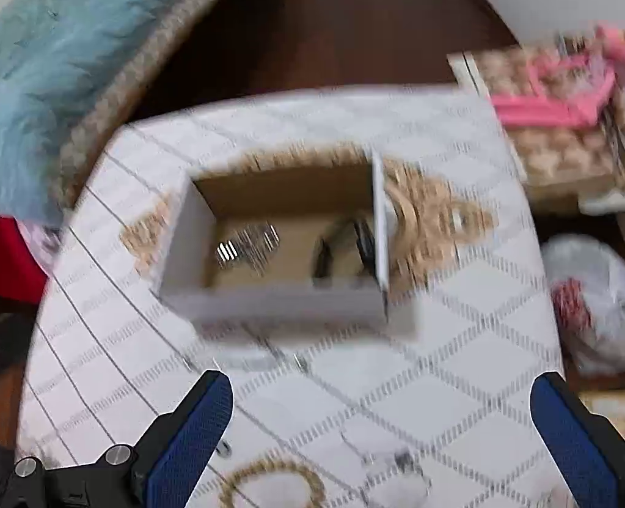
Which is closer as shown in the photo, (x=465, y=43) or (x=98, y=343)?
(x=98, y=343)

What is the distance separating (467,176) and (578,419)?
33.2 cm

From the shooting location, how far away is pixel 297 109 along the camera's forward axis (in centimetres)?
46.7

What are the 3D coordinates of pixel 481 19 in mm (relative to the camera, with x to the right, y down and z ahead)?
(737, -1129, 1400)

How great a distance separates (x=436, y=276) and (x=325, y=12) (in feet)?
5.842

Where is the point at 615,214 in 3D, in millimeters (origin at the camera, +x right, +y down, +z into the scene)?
(701, -104, 670)

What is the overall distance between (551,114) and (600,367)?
0.556 metres

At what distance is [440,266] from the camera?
317 millimetres

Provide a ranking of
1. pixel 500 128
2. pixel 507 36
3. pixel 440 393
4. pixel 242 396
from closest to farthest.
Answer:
1. pixel 440 393
2. pixel 242 396
3. pixel 500 128
4. pixel 507 36

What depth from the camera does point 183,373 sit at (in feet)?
1.031

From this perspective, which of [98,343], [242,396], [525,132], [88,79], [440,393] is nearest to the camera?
[440,393]

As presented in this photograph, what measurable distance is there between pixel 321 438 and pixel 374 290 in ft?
0.405

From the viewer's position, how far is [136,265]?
1.275ft

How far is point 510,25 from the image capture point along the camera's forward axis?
3.780 ft

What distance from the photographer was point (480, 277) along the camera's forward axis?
304 millimetres

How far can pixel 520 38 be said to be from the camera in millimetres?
1081

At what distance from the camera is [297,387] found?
289 millimetres

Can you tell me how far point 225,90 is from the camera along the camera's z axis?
134.6 centimetres

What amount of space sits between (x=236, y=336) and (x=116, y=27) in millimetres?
763

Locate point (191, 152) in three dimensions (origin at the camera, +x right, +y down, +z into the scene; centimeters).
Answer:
(-16.2, -13.2, 46.6)

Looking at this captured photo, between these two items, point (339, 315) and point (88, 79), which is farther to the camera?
point (88, 79)

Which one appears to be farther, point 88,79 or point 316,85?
point 316,85

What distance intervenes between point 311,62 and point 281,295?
133.1 centimetres
